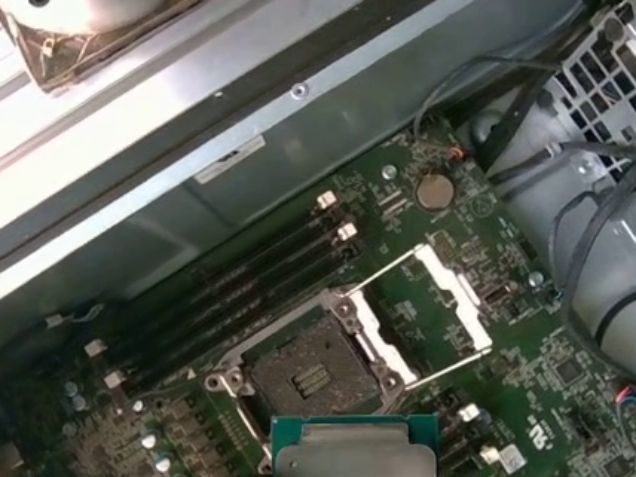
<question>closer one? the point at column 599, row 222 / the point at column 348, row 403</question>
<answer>the point at column 599, row 222</answer>
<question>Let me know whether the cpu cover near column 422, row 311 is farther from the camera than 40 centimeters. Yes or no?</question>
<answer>no</answer>
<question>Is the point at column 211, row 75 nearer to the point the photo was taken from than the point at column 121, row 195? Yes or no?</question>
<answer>no</answer>
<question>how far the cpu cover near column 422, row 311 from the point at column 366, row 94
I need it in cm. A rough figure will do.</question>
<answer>roughly 13 centimeters</answer>
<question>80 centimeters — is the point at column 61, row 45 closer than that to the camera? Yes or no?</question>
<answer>yes</answer>
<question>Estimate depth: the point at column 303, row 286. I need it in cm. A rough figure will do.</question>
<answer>roughly 33 centimeters</answer>
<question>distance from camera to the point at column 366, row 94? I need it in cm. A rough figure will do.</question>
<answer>roughly 25 centimeters</answer>
